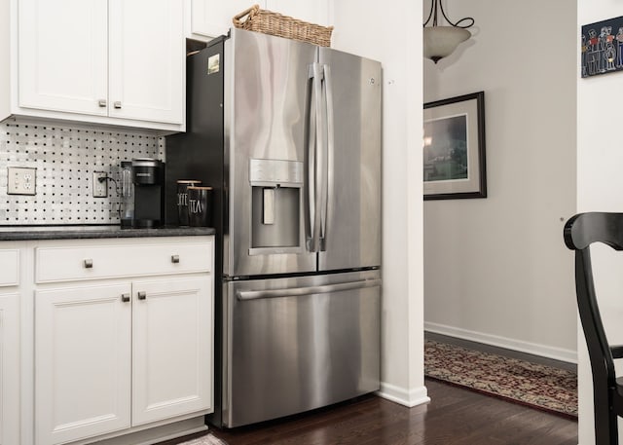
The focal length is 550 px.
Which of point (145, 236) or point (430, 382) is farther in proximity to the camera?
point (430, 382)

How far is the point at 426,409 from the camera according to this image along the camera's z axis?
9.15 feet

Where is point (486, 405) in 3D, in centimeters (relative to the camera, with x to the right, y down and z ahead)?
(90, 94, 283)

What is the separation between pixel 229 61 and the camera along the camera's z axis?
2449mm

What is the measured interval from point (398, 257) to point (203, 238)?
1.06m

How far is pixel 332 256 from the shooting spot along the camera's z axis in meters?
2.76

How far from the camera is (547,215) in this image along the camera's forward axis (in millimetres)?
3719

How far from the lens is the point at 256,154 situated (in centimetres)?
250

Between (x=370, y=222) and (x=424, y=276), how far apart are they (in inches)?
71.0

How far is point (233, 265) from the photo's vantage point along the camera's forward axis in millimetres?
2432

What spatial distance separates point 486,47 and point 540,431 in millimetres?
2748

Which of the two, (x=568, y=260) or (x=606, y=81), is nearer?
(x=606, y=81)

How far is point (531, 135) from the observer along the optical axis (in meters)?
3.81

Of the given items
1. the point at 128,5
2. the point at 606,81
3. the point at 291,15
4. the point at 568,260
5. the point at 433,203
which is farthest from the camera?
the point at 433,203

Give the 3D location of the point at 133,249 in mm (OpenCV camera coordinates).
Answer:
(-725, 111, 2248)

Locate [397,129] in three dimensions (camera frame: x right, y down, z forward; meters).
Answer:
(0.46, -0.50, 2.94)

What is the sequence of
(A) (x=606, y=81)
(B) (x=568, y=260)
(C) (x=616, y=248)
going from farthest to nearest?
(B) (x=568, y=260) > (A) (x=606, y=81) > (C) (x=616, y=248)

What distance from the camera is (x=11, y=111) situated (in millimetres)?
2246

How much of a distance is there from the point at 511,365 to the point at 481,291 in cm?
74

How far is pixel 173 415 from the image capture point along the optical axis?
7.75 ft

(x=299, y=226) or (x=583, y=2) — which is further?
(x=299, y=226)

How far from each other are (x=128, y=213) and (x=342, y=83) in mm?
1230

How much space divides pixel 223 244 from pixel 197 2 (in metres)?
1.21
